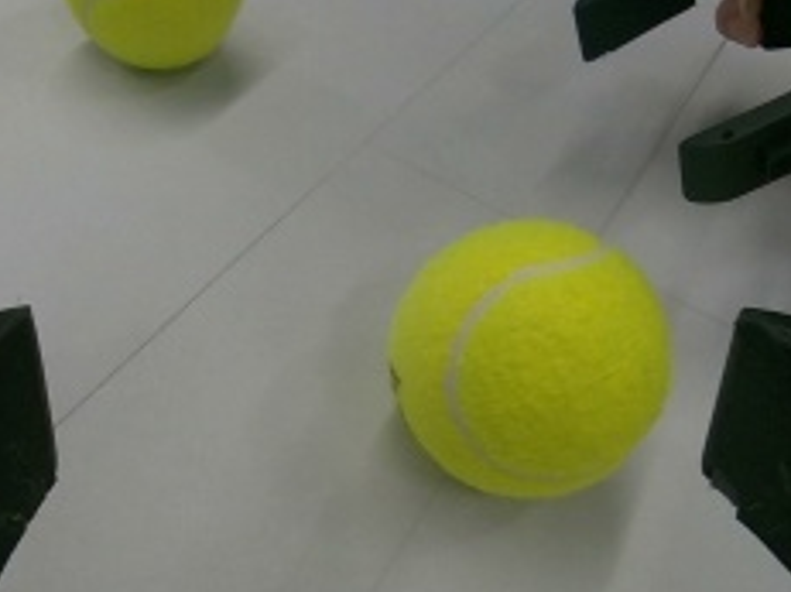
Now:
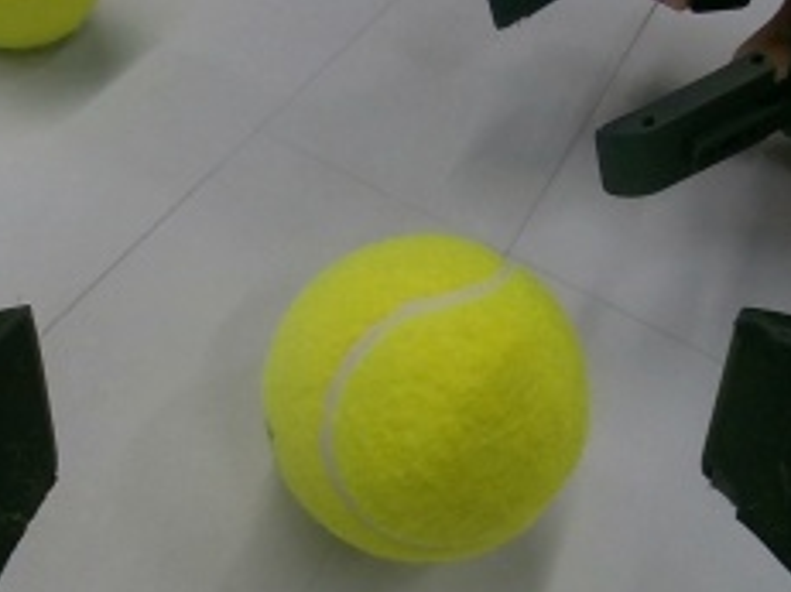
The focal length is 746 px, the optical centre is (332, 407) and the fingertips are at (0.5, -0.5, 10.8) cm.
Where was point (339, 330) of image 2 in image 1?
[464, 289]
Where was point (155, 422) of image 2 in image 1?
[283, 380]
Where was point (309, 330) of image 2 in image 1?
[438, 289]
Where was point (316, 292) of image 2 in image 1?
[442, 261]
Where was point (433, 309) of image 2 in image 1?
[544, 273]
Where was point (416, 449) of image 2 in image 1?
[529, 385]
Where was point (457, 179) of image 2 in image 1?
[543, 191]
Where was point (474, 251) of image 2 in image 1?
[577, 231]
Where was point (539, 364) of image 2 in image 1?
[633, 321]
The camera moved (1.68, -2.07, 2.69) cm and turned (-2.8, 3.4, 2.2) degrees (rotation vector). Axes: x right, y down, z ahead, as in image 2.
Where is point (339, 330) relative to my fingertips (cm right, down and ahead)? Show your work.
Match in image 1: (464, 289)
Lens distortion: small
Without the rotation = (464, 289) rotated by (2.8, -3.4, -2.2) degrees = (414, 248)
Parallax in y = 248 - 330 = -82 px
Pixels from centre = 248 - 407 = -159 px
Depth = (focal length * move down - pixels from centre * move ahead) / parallax = (746 * (-2.07) - (-159) * 2.69) / (-82) = (-1544.22 - (-427.71)) / (-82) = -1116.51 / (-82) = 13.6 cm
Right of the camera = (x - centre x) * depth / focal length = (339 - 332) * 13.6 / 746 = 0.1 cm
Down from the camera = (y - centre y) * depth / focal length = (330 - 407) * 13.6 / 746 = -1.4 cm
Offset = (right, down, depth) - fingertips = (0.1, -1.4, 13.6) - (0.5, -0.5, 10.8) = (-0.4, -0.9, 2.8) cm
Would the fingertips close on that exact spot? no
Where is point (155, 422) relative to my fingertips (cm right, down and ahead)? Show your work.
Match in image 1: (283, 380)
Lens distortion: small
Without the rotation = (283, 380) rotated by (2.8, -3.4, -2.2) degrees = (236, 346)
Parallax in x = 236 - 155 = 81 px
Pixels from centre = 236 - 332 = -96 px
Depth = (focal length * move right - pixels from centre * move ahead) / parallax = (746 * 1.68 - (-96) * 2.69) / 81 = (1253.28 - (-258.24)) / 81 = 1511.52 / 81 = 18.7 cm
Right of the camera = (x - centre x) * depth / focal length = (155 - 332) * 18.7 / 746 = -4.4 cm
Down from the camera = (y - centre y) * depth / focal length = (422 - 407) * 18.7 / 746 = 0.4 cm
Offset = (right, down, depth) - fingertips = (-4.4, 0.4, 18.7) - (0.5, -0.5, 10.8) = (-4.9, 0.9, 7.9) cm
Would the fingertips close on that exact spot? no
